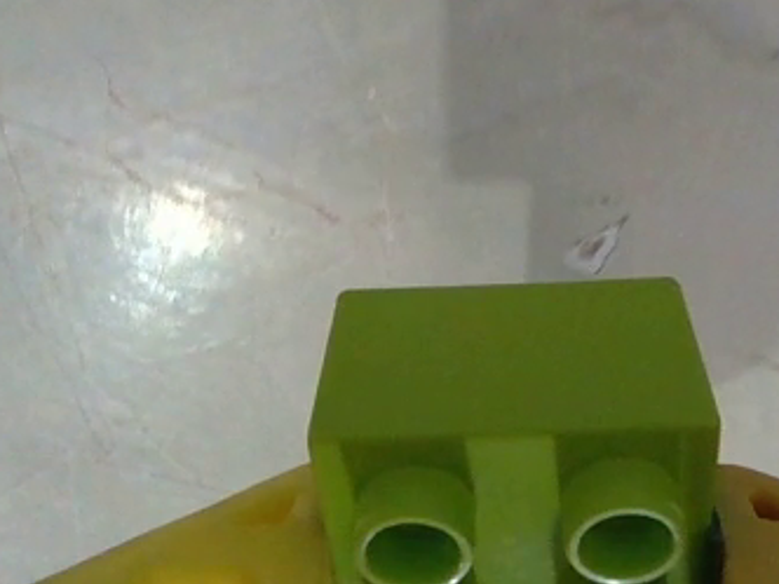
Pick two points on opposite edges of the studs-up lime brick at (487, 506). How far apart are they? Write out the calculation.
Real span ≈ 3.1 cm
Edge pixels: (322, 506), (712, 506)
Apparent span = 712 - 322 = 390 px
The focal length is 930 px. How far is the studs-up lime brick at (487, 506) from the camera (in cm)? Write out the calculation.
Depth = focal length · real span / apparent span = 930 · 3.1 / 390 = 7.4 cm
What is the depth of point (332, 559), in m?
0.072
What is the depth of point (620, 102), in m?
0.127
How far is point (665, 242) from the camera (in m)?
0.135
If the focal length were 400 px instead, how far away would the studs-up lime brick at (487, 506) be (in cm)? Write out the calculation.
Depth = focal length · real span / apparent span = 400 · 3.1 / 390 = 3.2 cm
